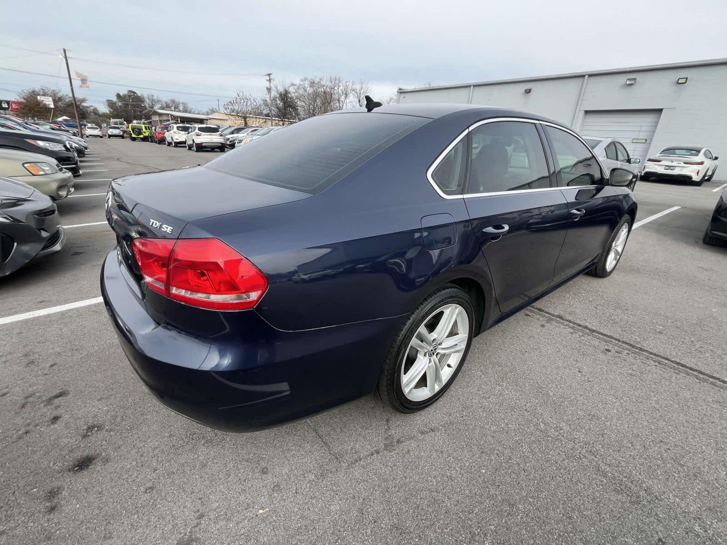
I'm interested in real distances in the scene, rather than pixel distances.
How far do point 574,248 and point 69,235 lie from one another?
623 cm

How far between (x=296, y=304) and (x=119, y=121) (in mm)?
68277

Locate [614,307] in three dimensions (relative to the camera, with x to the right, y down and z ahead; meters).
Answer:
(2.38, 0.33, 3.52)

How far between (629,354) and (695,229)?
6.12 metres

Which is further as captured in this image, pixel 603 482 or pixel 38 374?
pixel 38 374

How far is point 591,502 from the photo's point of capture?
5.34 feet

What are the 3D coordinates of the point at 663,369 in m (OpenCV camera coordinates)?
(2.10, 0.68, 2.59)

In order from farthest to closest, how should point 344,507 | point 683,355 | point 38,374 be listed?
point 683,355, point 38,374, point 344,507

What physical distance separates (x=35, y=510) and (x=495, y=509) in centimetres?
191

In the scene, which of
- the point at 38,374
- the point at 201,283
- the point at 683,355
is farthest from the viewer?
the point at 683,355

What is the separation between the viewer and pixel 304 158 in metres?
1.96

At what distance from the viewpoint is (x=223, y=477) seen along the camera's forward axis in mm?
1691

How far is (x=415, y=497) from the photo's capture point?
5.34 ft

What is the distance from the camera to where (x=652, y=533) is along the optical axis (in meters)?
1.51

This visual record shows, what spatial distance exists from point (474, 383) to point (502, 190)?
1.23 meters

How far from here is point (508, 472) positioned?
1760 mm

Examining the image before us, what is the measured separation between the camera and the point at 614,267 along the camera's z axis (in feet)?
14.1

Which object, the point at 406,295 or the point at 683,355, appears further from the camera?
the point at 683,355

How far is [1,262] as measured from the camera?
3.24 meters

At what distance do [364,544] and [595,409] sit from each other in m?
1.58

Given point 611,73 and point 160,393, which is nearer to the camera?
point 160,393

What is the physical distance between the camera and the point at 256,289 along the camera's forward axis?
132 cm

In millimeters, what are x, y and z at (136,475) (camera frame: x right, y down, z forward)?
(-1030, 923, 1679)
